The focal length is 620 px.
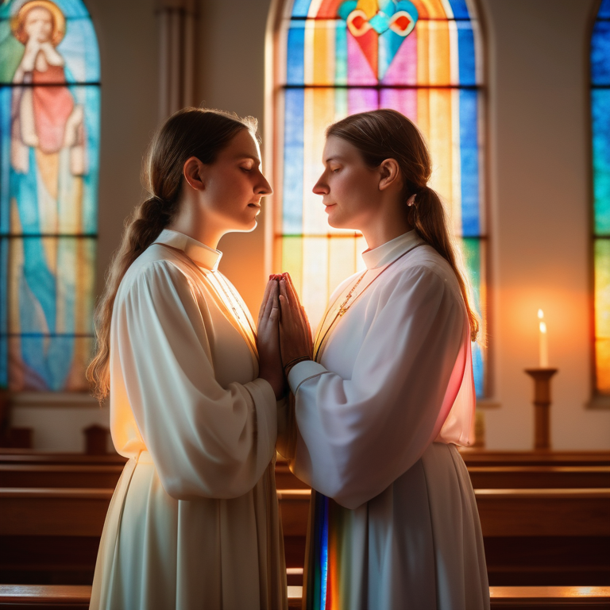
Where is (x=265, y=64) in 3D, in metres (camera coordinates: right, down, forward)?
(-0.39, -2.40, 6.17)

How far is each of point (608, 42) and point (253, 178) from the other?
605 cm

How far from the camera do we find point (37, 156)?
650 cm

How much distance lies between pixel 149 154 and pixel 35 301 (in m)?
5.07

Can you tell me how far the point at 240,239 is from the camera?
6.10 m

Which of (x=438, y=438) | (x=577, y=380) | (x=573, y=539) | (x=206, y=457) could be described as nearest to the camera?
(x=206, y=457)

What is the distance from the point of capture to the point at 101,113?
20.6 feet

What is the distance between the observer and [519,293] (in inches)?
243

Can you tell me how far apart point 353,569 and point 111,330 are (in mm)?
937

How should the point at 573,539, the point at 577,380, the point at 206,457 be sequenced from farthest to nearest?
1. the point at 577,380
2. the point at 573,539
3. the point at 206,457

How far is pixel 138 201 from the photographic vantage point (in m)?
6.11

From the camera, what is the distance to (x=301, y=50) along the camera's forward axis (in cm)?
665

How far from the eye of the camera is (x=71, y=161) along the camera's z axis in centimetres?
647

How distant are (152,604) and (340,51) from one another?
6225 millimetres

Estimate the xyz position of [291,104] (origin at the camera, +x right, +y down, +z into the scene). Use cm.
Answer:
(-14, -214, 660)

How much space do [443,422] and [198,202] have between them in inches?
39.0

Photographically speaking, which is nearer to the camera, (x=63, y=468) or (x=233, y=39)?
(x=63, y=468)

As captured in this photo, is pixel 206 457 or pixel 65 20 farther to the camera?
pixel 65 20

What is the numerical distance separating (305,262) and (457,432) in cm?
474

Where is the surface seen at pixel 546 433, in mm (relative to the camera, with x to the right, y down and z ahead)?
(1729, 917, 4414)

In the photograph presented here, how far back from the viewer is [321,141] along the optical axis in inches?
258

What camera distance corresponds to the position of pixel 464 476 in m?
1.81
